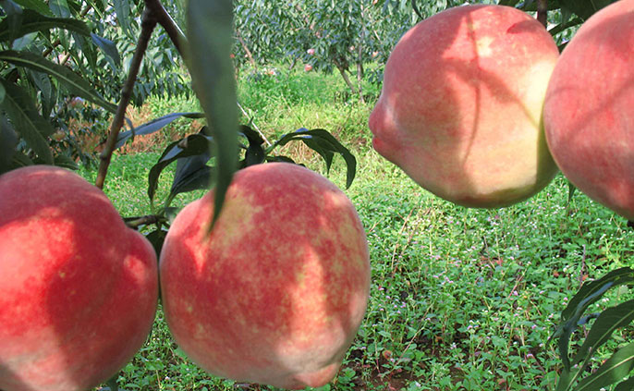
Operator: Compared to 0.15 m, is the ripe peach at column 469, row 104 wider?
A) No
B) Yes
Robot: A) No
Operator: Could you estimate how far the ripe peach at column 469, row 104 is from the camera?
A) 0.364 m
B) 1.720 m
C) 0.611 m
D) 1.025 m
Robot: A) 0.364 m
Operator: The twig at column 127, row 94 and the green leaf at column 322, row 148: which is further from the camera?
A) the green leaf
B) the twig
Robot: A) the green leaf
